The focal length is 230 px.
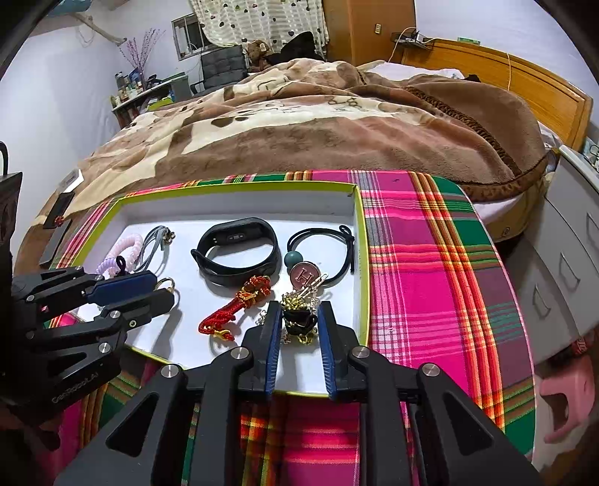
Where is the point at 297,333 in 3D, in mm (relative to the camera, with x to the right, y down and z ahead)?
(0, 47, 127)

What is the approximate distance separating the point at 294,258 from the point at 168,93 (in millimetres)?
2413

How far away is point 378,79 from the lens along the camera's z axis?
2.757 ft

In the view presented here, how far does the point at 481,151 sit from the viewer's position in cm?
36.9

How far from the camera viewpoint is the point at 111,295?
0.404 feet

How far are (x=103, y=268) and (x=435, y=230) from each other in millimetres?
320

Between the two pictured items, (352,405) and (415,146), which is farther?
(415,146)

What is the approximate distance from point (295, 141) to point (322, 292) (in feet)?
1.319

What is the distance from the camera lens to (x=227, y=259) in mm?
179

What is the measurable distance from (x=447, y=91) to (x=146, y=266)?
843 mm

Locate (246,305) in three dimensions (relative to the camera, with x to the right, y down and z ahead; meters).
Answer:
(-0.033, 0.035, 0.143)

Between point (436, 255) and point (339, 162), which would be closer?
point (436, 255)

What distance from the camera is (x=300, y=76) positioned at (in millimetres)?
885

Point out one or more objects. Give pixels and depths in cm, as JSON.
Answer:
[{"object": "black-and-gold beaded charm", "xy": [297, 319], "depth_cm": 12.6}, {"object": "plaid cloth", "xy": [423, 261], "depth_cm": 16.0}]

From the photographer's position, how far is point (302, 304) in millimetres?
135

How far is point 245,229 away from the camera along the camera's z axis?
17.7 centimetres

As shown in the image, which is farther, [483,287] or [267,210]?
[267,210]

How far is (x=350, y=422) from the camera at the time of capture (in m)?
0.098
